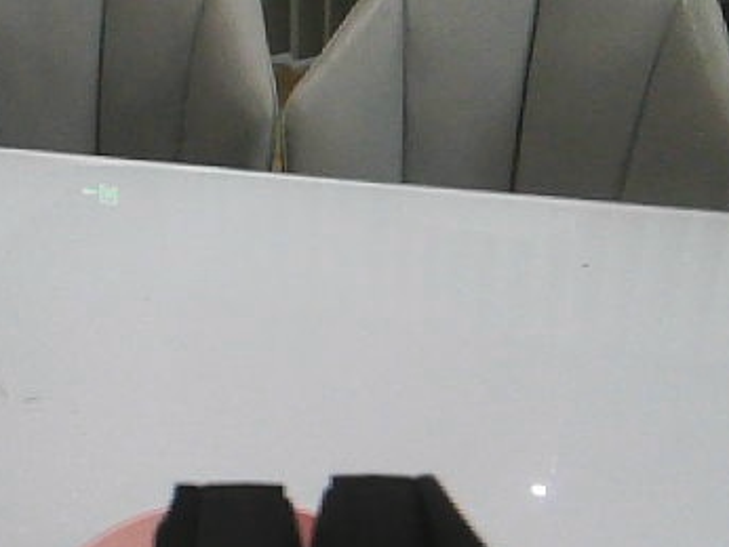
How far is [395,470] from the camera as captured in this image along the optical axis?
534 mm

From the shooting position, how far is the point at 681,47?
42.04 inches

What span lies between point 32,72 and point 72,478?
2.713 ft

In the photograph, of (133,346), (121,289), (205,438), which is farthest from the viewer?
(121,289)

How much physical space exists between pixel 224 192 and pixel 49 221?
152mm

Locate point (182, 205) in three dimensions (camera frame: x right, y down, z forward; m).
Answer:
(-0.151, -0.057, 0.850)

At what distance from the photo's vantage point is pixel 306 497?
0.511m

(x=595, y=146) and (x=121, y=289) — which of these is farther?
(x=595, y=146)

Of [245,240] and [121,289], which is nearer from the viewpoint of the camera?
[121,289]

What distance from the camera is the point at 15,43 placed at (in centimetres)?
121.3

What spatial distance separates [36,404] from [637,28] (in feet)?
2.543

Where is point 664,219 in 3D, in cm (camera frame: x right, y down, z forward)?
(23.7, -4.3, 84.9)

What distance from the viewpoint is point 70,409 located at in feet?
1.873

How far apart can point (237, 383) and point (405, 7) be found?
0.664 m

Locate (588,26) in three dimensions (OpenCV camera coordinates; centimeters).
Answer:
(23.6, -26.2, 112.5)

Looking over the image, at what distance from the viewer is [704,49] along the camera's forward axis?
41.34 inches

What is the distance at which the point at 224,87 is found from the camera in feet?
3.708

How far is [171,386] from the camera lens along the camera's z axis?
0.598 meters

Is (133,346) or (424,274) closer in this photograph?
(133,346)

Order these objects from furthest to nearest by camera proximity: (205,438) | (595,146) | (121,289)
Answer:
(595,146)
(121,289)
(205,438)

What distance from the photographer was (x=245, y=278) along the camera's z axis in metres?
0.732

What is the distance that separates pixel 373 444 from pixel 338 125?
2.050 ft

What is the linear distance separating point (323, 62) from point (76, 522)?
28.91 inches
